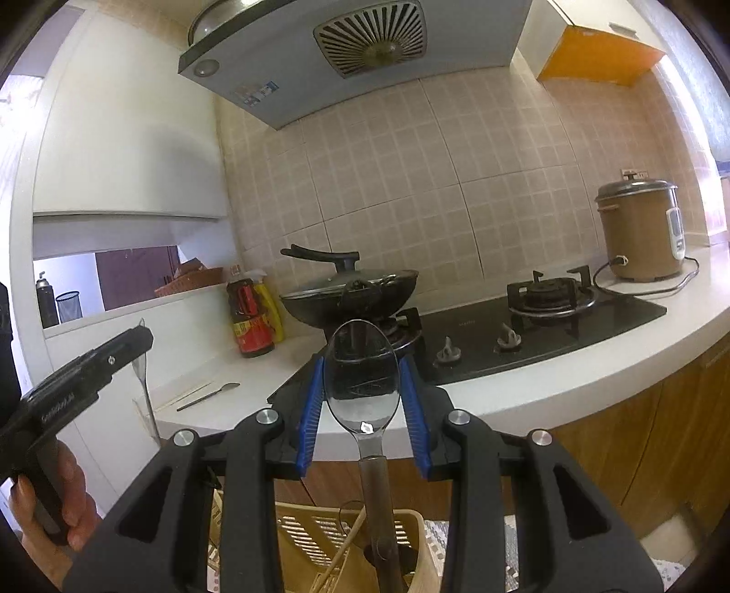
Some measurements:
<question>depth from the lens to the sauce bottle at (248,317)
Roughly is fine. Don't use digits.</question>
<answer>Eighty centimetres.</answer>
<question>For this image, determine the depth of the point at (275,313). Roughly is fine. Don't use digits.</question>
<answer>Ninety-four centimetres.</answer>
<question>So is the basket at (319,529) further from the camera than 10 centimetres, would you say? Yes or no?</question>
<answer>Yes.</answer>
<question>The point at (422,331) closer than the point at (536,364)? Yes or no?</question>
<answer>No.</answer>
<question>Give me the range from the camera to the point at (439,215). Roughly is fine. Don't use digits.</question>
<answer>Eighty centimetres.</answer>
